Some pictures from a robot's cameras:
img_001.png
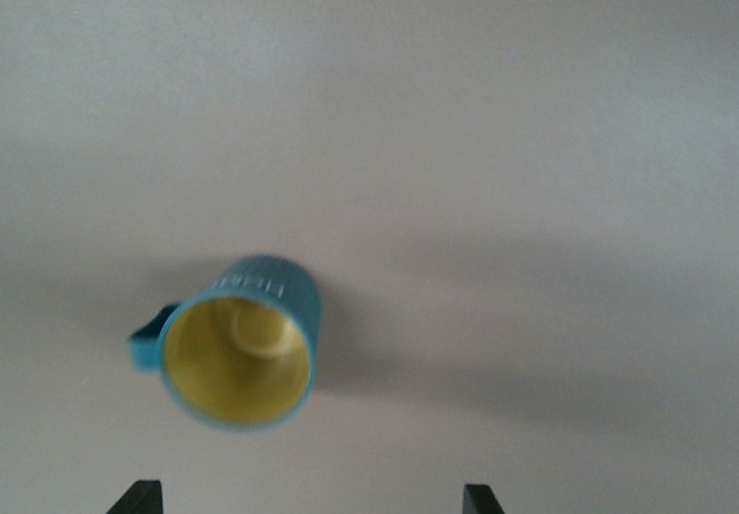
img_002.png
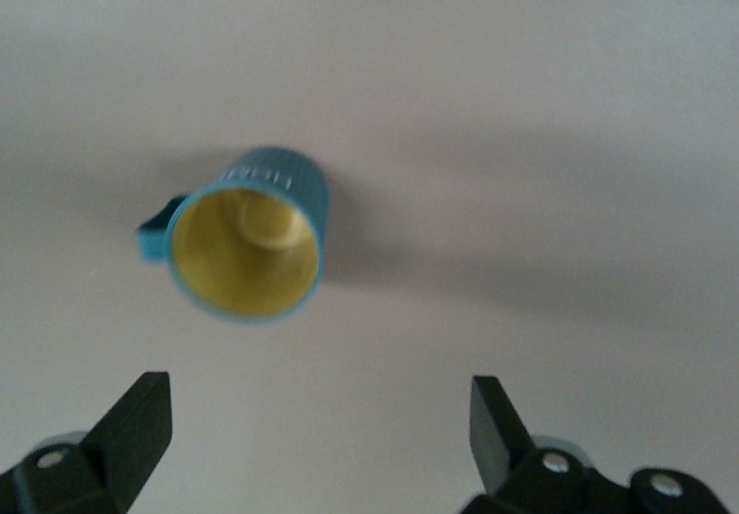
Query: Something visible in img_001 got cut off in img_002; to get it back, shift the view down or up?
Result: up
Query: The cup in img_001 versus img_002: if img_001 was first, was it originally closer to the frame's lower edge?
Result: yes
